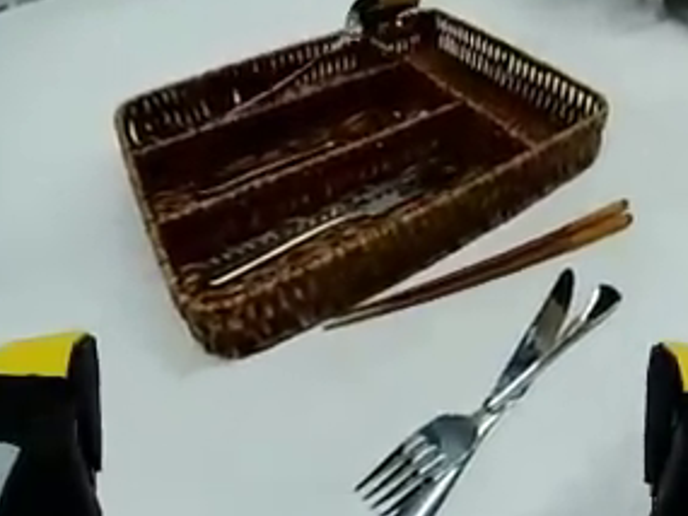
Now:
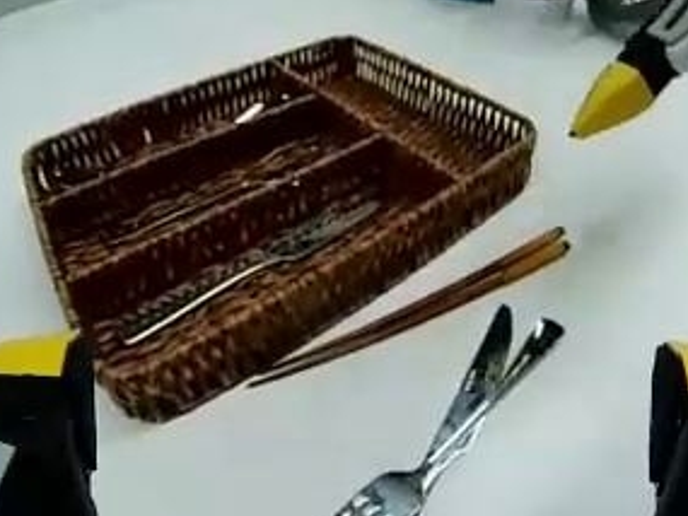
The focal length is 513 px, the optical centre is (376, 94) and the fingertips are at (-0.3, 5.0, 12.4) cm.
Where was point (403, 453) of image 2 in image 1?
[462, 397]
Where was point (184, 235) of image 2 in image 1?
[271, 186]
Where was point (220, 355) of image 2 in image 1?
[301, 296]
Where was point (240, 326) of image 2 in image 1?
[321, 271]
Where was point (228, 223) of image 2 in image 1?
[313, 177]
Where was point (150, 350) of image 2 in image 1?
[234, 291]
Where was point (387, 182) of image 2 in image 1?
[464, 147]
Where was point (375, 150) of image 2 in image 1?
[454, 117]
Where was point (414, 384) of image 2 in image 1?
[478, 334]
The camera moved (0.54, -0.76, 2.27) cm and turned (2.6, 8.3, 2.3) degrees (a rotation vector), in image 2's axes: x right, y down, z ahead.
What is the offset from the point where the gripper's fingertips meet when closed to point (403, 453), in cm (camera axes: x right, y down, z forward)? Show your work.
In image 1: (462, 397)
Lens distortion: too large to triangulate
Depth ≈ 21.1 cm
Right of the camera ≈ 1.3 cm
Down from the camera ≈ 18.0 cm
From the fingertips = (right, down, depth) − fingertips = (1.3, 18.0, 21.1) − (-0.3, 5.0, 12.4) = (1.6, 13.0, 8.7) cm
Would closing now pinch that exact spot? no
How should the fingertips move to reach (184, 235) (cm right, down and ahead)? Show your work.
In image 1: (271, 186)
Lens distortion: too large to triangulate
Depth ≈ 29.3 cm
Right of the camera ≈ -11.9 cm
Down from the camera ≈ 8.7 cm
From the fingertips = (right, down, depth) − fingertips = (-11.9, 8.7, 29.3) − (-0.3, 5.0, 12.4) = (-11.6, 3.7, 16.9) cm
Would closing now pinch that exact spot? no
